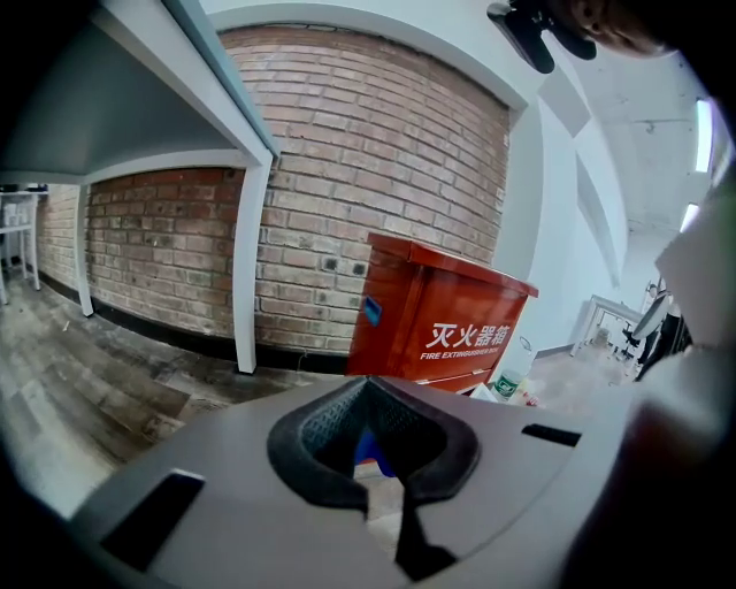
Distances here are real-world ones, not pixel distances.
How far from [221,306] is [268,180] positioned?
459mm

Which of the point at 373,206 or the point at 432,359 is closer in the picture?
the point at 432,359

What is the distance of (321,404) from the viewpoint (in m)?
0.071

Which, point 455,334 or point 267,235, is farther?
point 267,235

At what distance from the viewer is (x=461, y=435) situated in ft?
0.151

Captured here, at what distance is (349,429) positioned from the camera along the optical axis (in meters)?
0.084

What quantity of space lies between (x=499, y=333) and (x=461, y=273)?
0.669 feet

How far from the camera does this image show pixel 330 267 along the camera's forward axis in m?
0.565

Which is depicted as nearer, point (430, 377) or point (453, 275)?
point (453, 275)

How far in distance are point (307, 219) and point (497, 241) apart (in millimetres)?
808

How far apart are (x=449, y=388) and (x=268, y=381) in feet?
1.923

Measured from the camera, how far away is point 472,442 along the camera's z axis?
4.1 cm

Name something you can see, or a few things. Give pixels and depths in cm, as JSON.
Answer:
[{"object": "box", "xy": [437, 322], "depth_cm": 24.4}, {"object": "white post", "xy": [245, 270], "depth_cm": 43.9}, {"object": "brick wall", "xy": [368, 151], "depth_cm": 47.9}]

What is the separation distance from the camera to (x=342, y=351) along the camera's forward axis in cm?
66.7

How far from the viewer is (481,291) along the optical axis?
250 millimetres

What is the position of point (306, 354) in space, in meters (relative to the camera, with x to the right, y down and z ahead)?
(-0.231, 0.239, 0.626)

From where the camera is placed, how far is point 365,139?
465 mm

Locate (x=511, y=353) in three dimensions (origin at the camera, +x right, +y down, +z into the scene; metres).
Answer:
(0.604, 0.257, 0.585)
